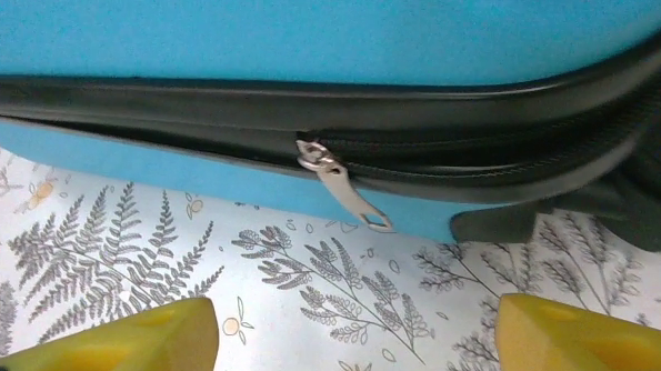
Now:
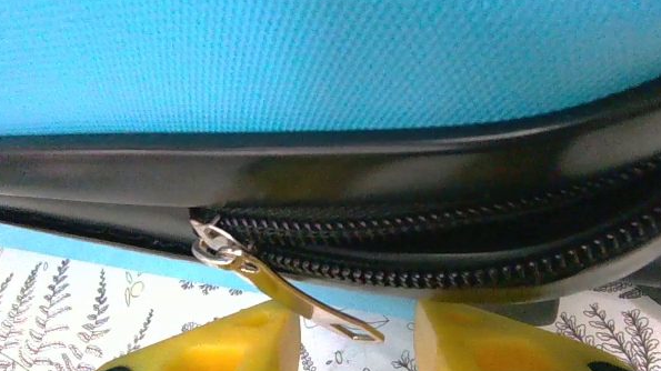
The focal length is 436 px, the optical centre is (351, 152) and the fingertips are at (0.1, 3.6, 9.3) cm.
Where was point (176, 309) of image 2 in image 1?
[232, 221]
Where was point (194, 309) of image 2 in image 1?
[249, 220]
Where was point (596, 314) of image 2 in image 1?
[573, 227]
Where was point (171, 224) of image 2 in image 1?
[276, 143]
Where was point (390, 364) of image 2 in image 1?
[411, 257]
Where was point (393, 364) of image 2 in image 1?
[413, 257]
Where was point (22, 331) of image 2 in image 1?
[100, 239]
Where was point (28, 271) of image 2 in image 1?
[97, 193]
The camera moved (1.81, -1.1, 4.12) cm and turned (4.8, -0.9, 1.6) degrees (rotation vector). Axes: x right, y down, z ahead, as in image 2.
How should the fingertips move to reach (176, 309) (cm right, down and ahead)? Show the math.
In image 1: (232, 221)
Lens distortion: small
With the camera's turn undone = (232, 221) rotated by (-4.8, 0.9, -1.6) degrees = (240, 262)
Shift in x = 240 - 176 = 64 px
Pixels from centre = 240 - 351 = -111 px
Depth = (focal length * move right - pixels from centre * move ahead) / shift = (436 * 1.81 - (-111) * 4.12) / 64 = (789.16 - (-457.32)) / 64 = 1246.48 / 64 = 19.5 cm
Right of the camera = (x - centre x) * depth / focal length = (176 - 351) * 19.5 / 436 = -7.8 cm
Down from the camera = (y - centre y) * depth / focal length = (309 - 152) * 19.5 / 436 = 7.0 cm
From the fingertips = (right, down, depth) - fingertips = (-7.8, 7.0, 19.5) - (0.1, 3.6, 9.3) = (-7.9, 3.4, 10.2) cm
Between the fingers? no
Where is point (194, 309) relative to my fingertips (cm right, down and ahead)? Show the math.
In image 1: (249, 220)
Lens distortion: small
With the camera's turn undone = (249, 220) rotated by (-4.8, 0.9, -1.6) degrees = (257, 260)
Shift in x = 257 - 194 = 63 px
Pixels from centre = 257 - 351 = -94 px
Depth = (focal length * move right - pixels from centre * move ahead) / shift = (436 * 1.81 - (-94) * 4.12) / 63 = (789.16 - (-387.28)) / 63 = 1176.44 / 63 = 18.7 cm
Right of the camera = (x - centre x) * depth / focal length = (194 - 351) * 18.7 / 436 = -6.7 cm
Down from the camera = (y - centre y) * depth / focal length = (309 - 152) * 18.7 / 436 = 6.7 cm
From the fingertips = (right, down, depth) - fingertips = (-6.7, 6.7, 18.7) - (0.1, 3.6, 9.3) = (-6.8, 3.1, 9.4) cm
Between the fingers? no
